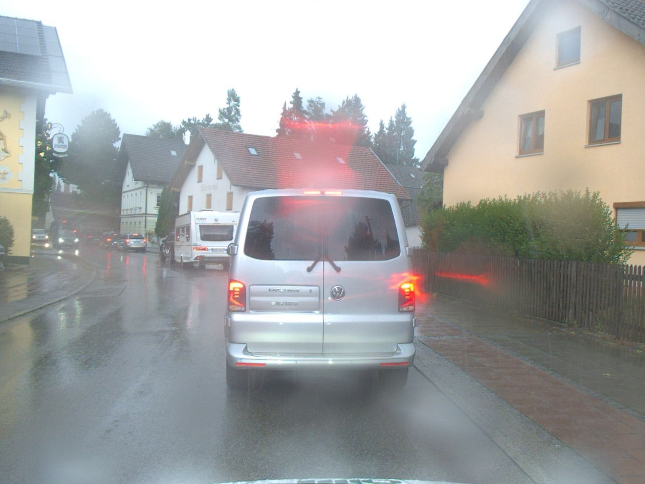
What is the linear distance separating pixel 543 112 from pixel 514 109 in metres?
1.12

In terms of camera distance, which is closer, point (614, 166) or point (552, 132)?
point (614, 166)

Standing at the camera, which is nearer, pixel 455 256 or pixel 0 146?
pixel 455 256

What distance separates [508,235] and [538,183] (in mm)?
6477

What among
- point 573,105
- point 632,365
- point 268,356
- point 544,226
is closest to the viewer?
point 268,356

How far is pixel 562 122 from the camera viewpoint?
18.3 meters

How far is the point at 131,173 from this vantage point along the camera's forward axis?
75760mm

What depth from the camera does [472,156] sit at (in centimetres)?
2176

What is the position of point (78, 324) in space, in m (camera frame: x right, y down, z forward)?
(-4.32, 1.40, 11.49)

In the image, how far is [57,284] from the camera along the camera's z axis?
20.2 m

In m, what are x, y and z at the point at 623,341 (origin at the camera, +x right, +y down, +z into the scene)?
(4.18, 1.32, 9.10)

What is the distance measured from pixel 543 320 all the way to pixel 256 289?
7108 mm

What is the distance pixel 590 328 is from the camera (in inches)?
403

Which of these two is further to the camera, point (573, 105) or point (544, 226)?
point (573, 105)

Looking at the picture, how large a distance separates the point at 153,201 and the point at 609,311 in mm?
64144

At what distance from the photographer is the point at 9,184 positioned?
83.3ft

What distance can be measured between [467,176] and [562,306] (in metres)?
11.4

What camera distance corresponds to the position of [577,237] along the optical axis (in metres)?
10.7

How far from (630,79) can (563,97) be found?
2.16 metres

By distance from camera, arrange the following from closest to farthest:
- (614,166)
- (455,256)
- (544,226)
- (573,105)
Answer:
(544,226) → (455,256) → (614,166) → (573,105)

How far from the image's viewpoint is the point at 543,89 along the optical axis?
19.0 meters

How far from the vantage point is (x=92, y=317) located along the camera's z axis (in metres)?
12.6

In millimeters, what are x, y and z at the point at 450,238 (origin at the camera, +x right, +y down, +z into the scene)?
(3186, -69, 16308)
